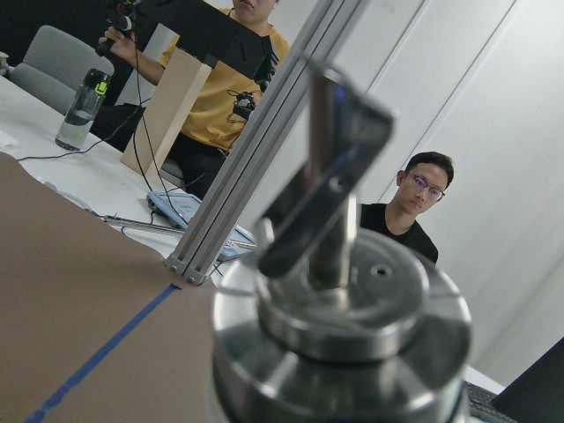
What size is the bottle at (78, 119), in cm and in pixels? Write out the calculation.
True size ≈ 23.6 cm
Opposite edges: (66, 148), (101, 71)
Size in the image = √((101 − 66)² + (148 − 71)²) = 85 px
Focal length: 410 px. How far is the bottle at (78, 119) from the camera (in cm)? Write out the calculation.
Depth = focal length × true size / size in the image = 410 × 23.6 / 85 = 113.8 cm
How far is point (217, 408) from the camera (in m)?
0.157
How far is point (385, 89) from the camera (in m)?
2.391
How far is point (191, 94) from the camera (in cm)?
125.7
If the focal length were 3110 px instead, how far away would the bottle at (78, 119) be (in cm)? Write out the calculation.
Depth = focal length × true size / size in the image = 3110 × 23.6 / 85 = 863.5 cm
